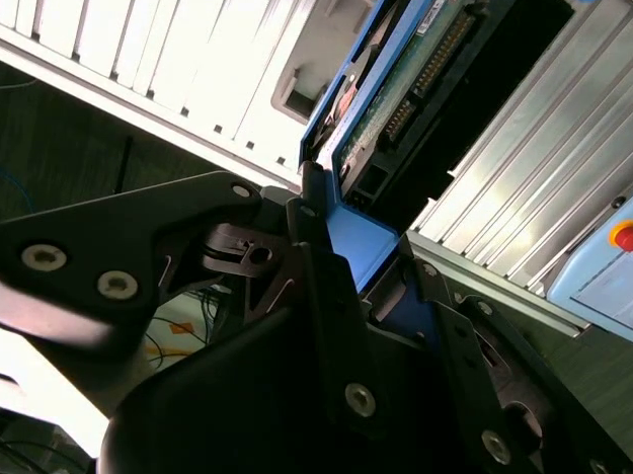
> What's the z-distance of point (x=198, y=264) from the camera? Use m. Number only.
0.109
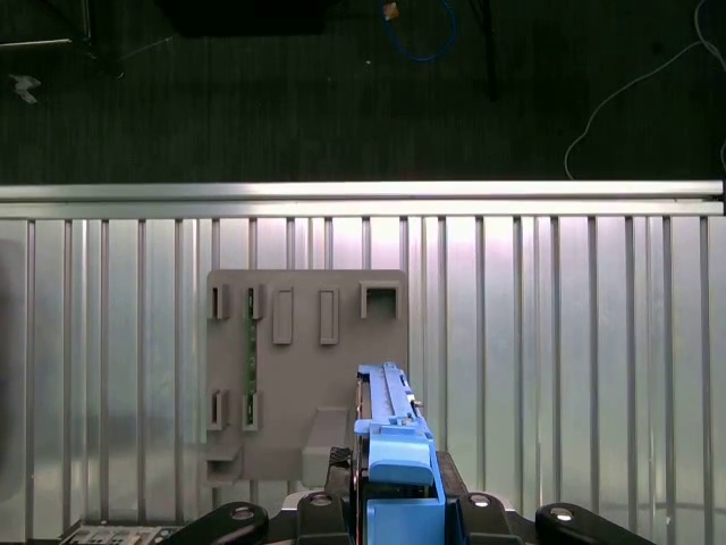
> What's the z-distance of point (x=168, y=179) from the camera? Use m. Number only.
1.266
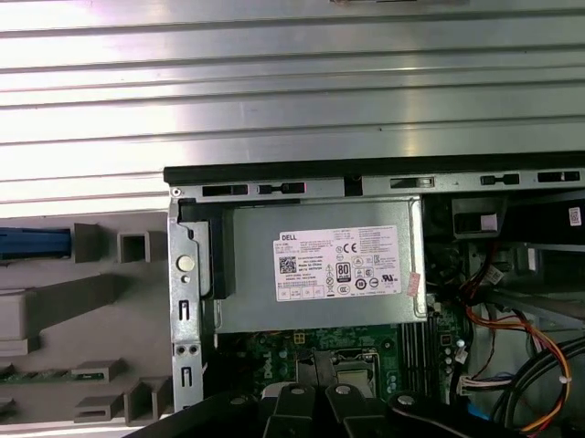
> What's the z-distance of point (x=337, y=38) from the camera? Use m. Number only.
0.390
